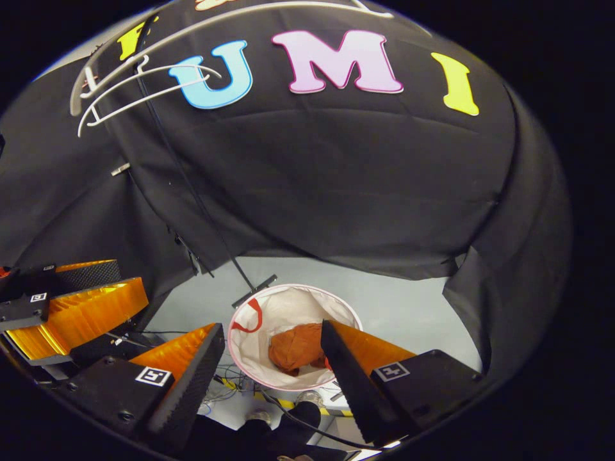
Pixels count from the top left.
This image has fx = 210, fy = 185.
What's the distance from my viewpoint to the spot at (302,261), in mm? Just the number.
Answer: 1241
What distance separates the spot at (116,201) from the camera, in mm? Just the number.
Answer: 679
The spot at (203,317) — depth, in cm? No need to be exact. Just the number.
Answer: 108
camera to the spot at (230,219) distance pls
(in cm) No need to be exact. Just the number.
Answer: 101
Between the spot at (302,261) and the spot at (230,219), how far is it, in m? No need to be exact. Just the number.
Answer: 0.52
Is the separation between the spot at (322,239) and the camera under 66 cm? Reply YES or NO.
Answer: NO.
